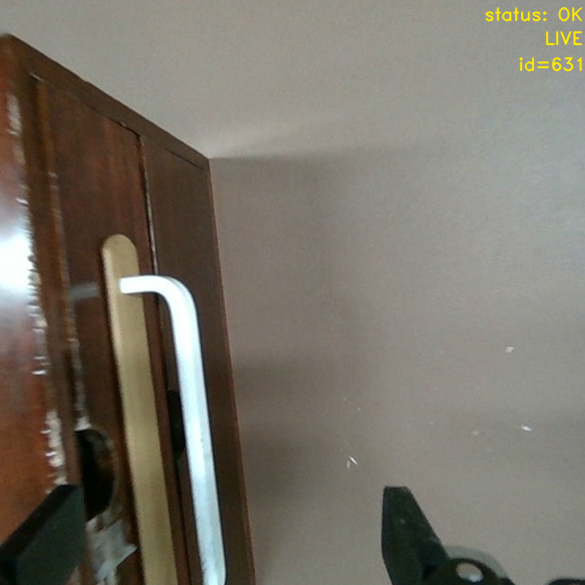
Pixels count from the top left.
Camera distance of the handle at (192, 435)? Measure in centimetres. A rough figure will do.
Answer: 24
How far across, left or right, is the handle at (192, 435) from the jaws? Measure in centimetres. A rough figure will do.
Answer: left by 2
